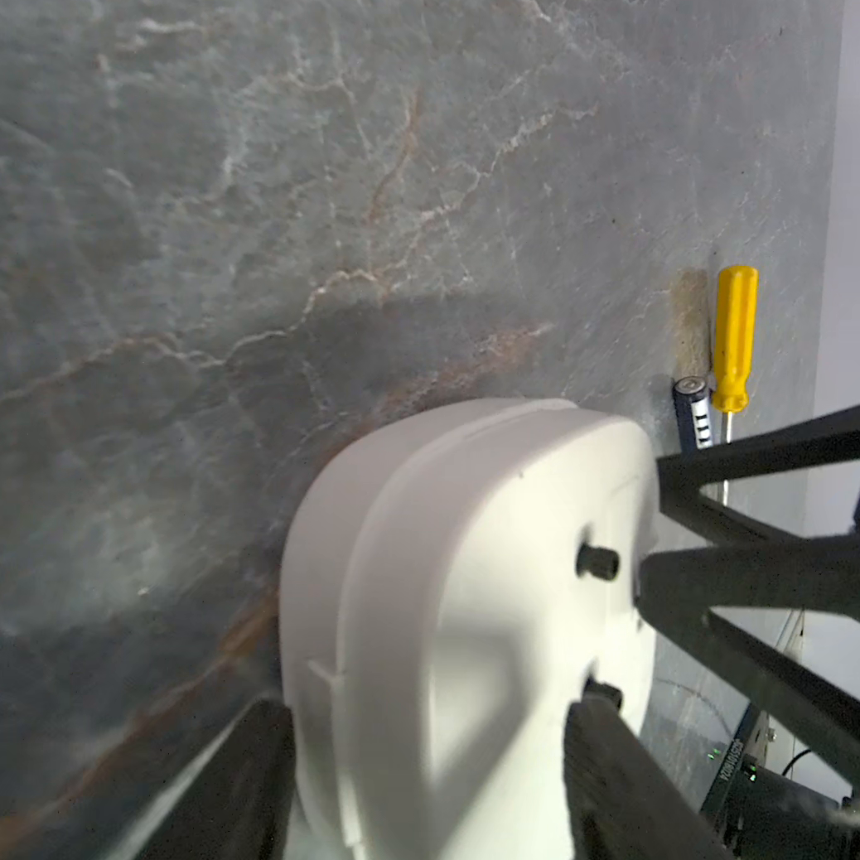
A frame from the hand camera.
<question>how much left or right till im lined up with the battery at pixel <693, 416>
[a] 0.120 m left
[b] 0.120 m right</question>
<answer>b</answer>
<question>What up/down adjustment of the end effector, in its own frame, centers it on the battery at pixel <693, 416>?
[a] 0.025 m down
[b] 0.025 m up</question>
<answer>a</answer>
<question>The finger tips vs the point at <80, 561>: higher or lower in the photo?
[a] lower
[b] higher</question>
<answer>a</answer>
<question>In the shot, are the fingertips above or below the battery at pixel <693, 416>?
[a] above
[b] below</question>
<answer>b</answer>
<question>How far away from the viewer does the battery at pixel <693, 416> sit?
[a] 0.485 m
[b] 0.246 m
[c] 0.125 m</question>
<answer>b</answer>
